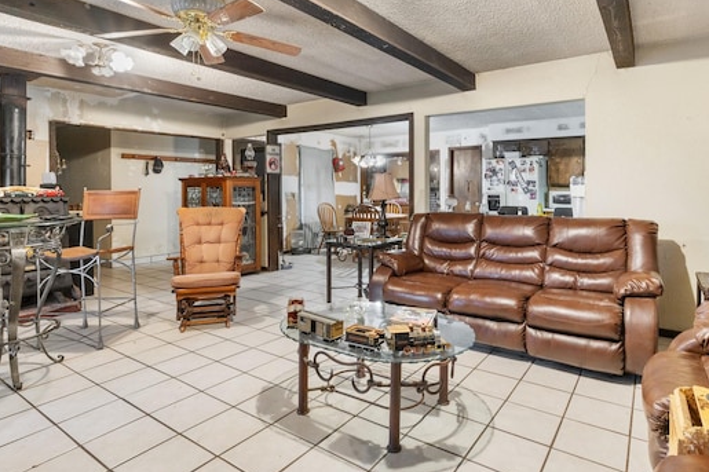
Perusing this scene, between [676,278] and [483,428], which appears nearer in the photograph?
[483,428]

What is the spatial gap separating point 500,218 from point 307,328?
230 centimetres

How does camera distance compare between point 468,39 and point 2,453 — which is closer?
point 2,453

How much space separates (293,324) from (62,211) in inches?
141

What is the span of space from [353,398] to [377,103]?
369 centimetres

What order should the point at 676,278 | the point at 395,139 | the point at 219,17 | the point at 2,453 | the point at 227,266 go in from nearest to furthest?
the point at 2,453 → the point at 219,17 → the point at 676,278 → the point at 227,266 → the point at 395,139

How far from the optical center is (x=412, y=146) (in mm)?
4678

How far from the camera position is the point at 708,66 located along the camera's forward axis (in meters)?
3.00

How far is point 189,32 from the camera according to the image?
8.98 ft

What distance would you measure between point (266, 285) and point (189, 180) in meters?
1.93

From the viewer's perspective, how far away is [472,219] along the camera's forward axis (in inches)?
150

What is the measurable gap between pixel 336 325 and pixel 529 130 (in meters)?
6.50

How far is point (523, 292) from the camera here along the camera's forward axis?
293cm

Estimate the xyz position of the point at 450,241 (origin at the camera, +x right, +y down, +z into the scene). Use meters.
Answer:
(0.93, 0.05, 3.87)

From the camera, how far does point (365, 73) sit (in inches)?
167

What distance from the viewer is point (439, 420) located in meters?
2.10

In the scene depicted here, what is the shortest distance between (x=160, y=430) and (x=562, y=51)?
400 centimetres

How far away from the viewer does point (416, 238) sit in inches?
159

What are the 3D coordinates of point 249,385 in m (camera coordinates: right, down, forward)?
(-0.62, 0.91, 2.54)

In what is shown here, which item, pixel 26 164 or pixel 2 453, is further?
pixel 26 164

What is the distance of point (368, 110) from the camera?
200 inches

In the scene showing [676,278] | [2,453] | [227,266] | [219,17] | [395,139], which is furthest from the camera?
[395,139]

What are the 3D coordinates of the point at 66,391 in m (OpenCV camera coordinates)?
(-1.66, 0.90, 2.51)
